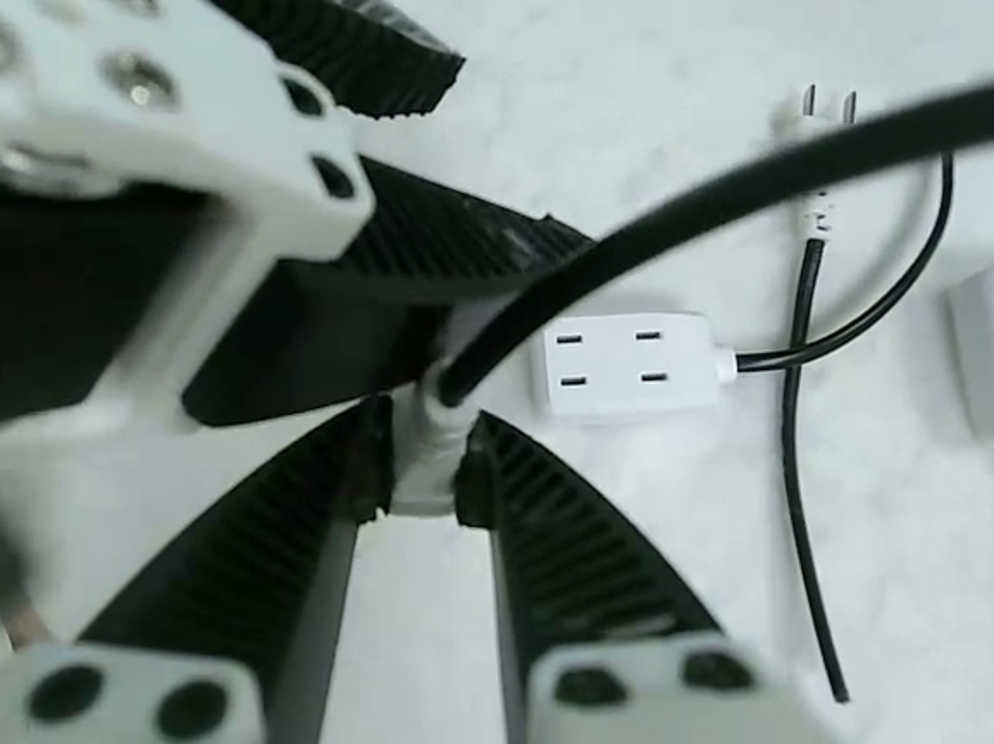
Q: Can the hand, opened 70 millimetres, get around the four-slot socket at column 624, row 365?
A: Yes
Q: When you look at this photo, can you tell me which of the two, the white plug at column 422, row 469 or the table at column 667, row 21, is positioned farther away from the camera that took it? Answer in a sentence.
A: Of the white plug at column 422, row 469 and the table at column 667, row 21, the one with the larger depth is the table.
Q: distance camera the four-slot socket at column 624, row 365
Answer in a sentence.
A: The distance between the camera and the four-slot socket at column 624, row 365 comes out to 219 millimetres.
